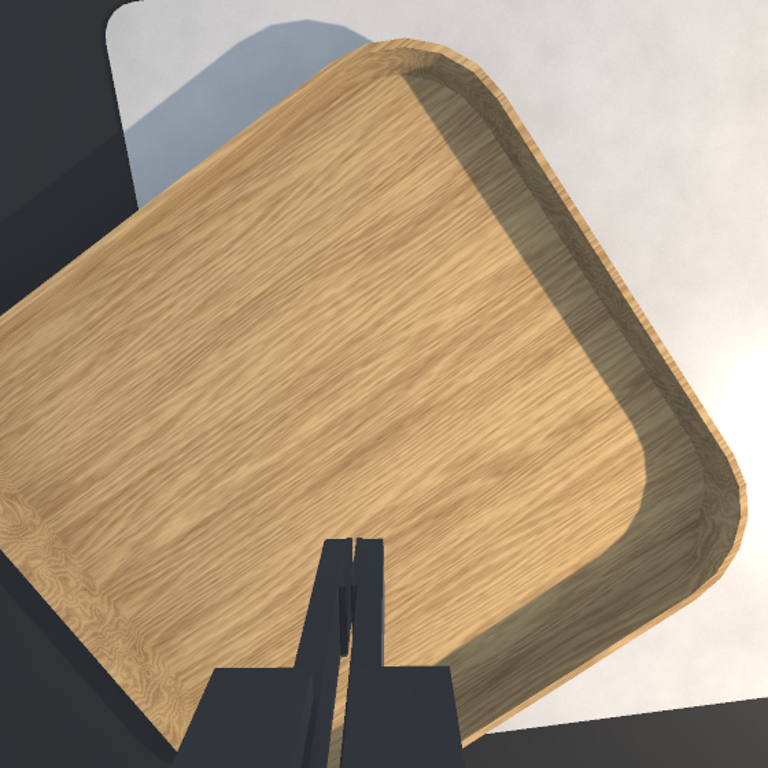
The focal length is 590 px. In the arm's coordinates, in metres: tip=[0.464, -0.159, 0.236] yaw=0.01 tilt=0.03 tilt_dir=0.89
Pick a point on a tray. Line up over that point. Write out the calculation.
Tray: pixel (358, 399)
Where the gripper would land: (365, 432)
Error right in the image ≈ -0.004 m
Error up in the image ≈ 0.017 m
Image right, in the arm's axes = (cos(yaw), sin(yaw)) = (cos(0.01), sin(0.01)) = (1.000, 0.010)
Image up, in the arm's axes = (-sin(yaw), cos(yaw)) = (-0.010, 1.000)
Move = error right × image right + error up × image up = -0.004 × (1.000, 0.010) + 0.017 × (-0.010, 1.000) = (-0.004, 0.017) m
Target = tip + move = (0.464, -0.159) + (-0.004, 0.017) = (0.460, -0.142) m
Length of the move = √((-0.004)² + 0.017²) = 0.017 m
Lined up to begin with (within 0.02 m)? 0.017 < 0.02, so yes
